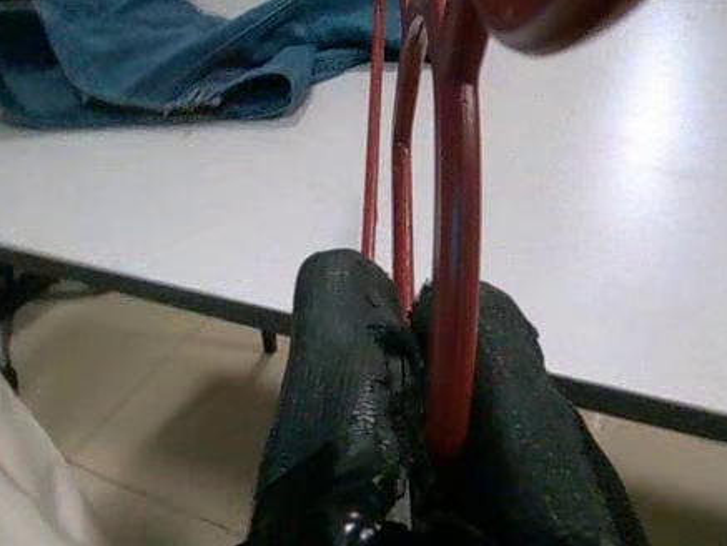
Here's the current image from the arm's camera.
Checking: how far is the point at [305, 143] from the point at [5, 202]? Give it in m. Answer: Somewhere around 0.20 metres.
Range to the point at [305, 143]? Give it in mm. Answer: Approximately 462 millimetres.
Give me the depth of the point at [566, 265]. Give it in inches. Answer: That's 13 inches.
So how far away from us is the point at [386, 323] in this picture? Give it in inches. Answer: 3 inches.
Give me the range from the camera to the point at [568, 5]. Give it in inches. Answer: Its depth is about 2 inches.
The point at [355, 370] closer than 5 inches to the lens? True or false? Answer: True.
